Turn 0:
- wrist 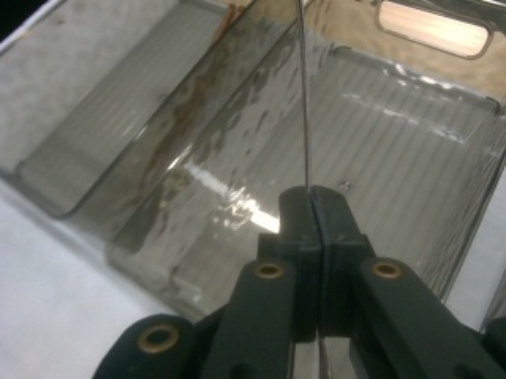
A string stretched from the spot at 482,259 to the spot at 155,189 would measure 21 cm.
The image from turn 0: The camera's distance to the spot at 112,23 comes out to 34 cm.
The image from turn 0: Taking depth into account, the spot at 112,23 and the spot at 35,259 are 23 cm apart.
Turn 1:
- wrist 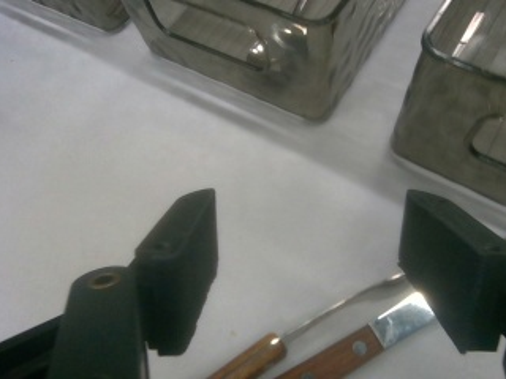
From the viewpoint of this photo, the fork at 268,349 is 15 cm away.
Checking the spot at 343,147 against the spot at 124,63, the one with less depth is the spot at 343,147.
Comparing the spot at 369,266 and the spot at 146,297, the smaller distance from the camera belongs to the spot at 146,297.
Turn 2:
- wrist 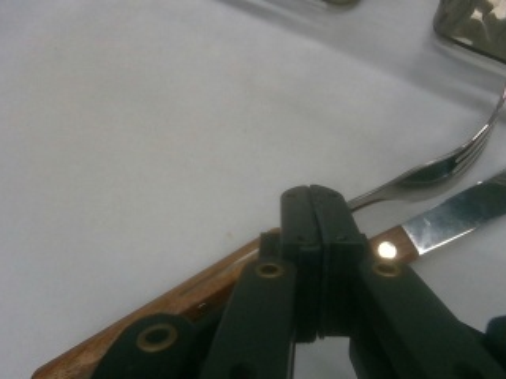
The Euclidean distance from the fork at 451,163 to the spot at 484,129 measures 2 cm.
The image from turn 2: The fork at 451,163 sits 13 cm from the camera.
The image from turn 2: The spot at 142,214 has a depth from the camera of 15 cm.
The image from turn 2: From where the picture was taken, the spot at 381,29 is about 17 cm away.
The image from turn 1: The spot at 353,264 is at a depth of 17 cm.
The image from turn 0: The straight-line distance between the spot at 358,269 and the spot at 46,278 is 27 cm.
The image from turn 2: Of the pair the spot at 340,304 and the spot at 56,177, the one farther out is the spot at 56,177.
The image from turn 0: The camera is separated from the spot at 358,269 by 7 cm.
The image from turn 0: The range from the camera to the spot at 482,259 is 22 cm.
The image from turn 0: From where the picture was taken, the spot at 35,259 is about 28 cm away.
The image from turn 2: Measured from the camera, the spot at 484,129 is 13 cm away.
